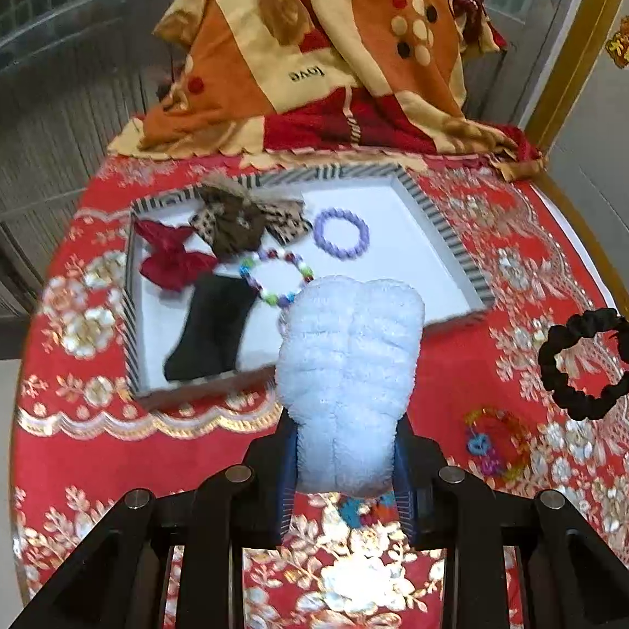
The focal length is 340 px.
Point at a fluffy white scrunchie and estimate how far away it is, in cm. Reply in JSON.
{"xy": [351, 345], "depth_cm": 10.6}
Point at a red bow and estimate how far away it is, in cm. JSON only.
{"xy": [171, 266], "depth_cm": 27.4}
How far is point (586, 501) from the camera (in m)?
0.25
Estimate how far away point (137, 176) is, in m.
0.38
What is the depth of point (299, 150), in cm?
43.2
